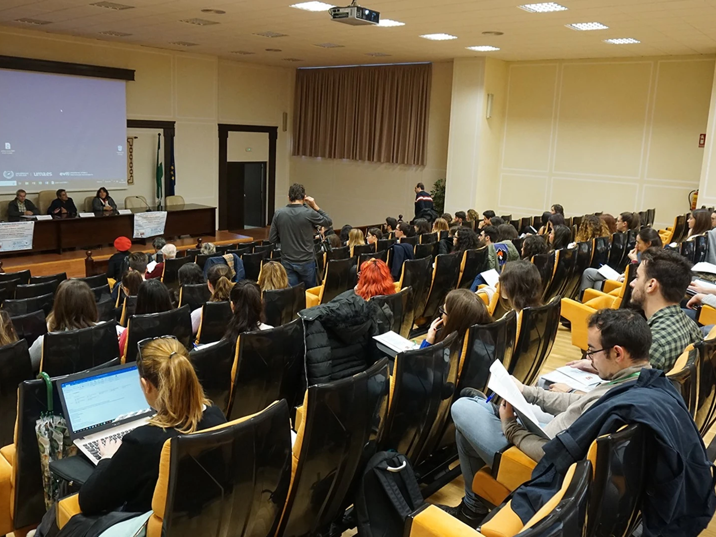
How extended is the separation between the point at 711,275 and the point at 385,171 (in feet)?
34.5

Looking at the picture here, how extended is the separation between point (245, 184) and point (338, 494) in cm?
1467

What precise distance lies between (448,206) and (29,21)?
846 cm

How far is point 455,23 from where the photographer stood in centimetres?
949

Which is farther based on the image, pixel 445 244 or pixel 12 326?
pixel 445 244

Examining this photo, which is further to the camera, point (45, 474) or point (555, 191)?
point (555, 191)

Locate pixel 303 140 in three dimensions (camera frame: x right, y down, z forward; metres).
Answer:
(-1.40, -3.28, 16.93)

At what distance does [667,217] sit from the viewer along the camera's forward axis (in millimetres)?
12504

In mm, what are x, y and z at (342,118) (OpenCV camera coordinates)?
(-381, -3636, 16089)

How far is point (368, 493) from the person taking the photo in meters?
2.59

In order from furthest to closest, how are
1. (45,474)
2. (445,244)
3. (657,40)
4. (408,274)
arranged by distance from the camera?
1. (657,40)
2. (445,244)
3. (408,274)
4. (45,474)

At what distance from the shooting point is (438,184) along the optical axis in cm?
1463

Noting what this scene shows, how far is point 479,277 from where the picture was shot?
5582mm

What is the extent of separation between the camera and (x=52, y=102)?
12.1 meters

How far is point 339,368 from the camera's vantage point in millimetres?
3573

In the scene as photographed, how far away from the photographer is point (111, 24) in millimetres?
10627

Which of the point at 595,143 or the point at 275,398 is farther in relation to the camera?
the point at 595,143

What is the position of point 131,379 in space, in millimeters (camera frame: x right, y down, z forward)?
(-961, 468, 2788)

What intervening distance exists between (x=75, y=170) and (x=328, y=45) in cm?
538

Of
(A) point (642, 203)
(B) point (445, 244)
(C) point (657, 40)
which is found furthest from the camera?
(A) point (642, 203)

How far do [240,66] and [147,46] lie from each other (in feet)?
8.98

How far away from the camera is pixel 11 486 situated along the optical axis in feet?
8.88

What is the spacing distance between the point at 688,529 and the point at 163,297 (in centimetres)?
325
